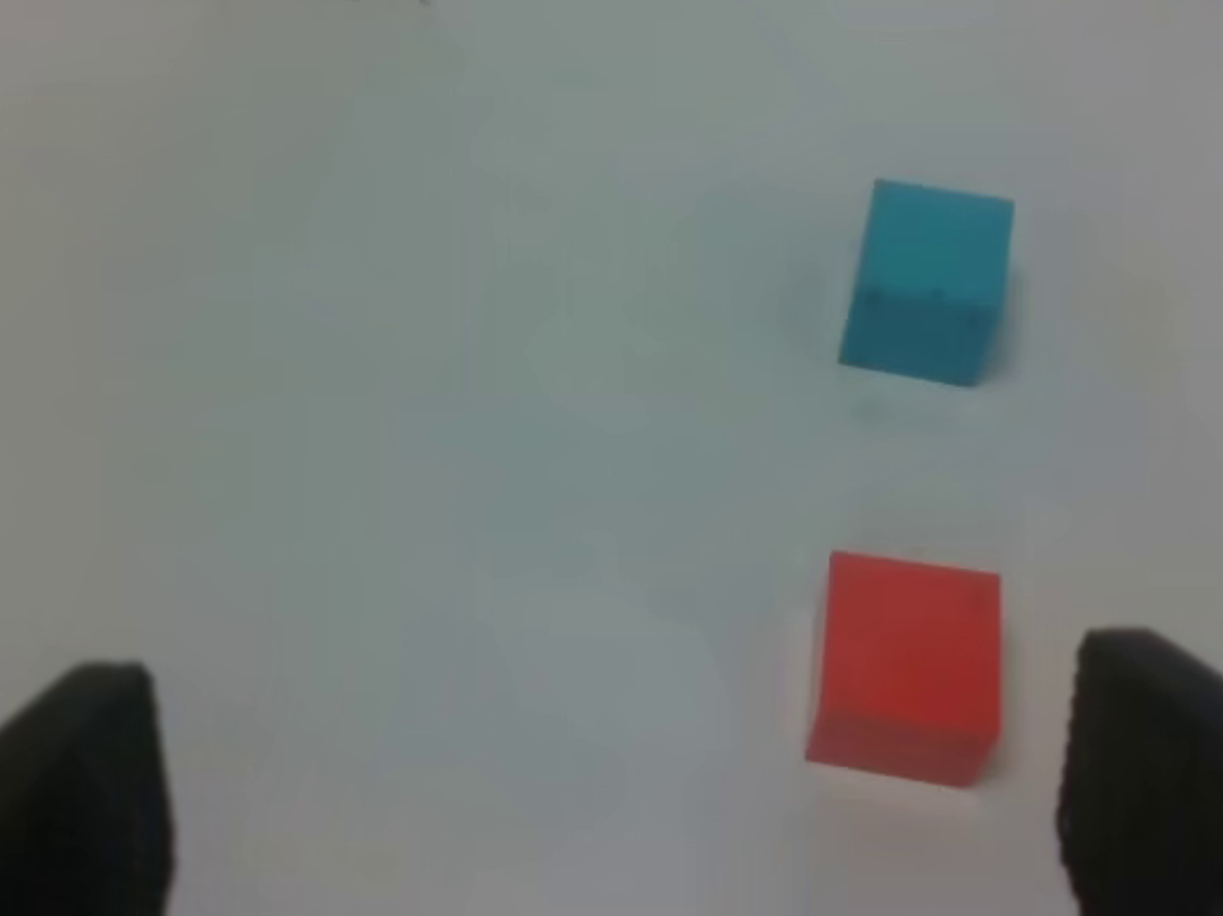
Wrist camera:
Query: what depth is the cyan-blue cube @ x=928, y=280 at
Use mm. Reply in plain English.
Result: The cyan-blue cube @ x=928, y=280 has a depth from the camera of 383 mm.
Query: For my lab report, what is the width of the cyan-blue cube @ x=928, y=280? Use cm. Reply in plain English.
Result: For the cyan-blue cube @ x=928, y=280, the width is 3.9 cm.
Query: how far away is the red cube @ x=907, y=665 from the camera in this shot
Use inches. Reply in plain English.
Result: The camera sees the red cube @ x=907, y=665 at a depth of 12.8 in.
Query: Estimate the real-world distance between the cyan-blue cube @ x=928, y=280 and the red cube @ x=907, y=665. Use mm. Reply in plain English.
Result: The cyan-blue cube @ x=928, y=280 and the red cube @ x=907, y=665 sit about 110 mm from each other.
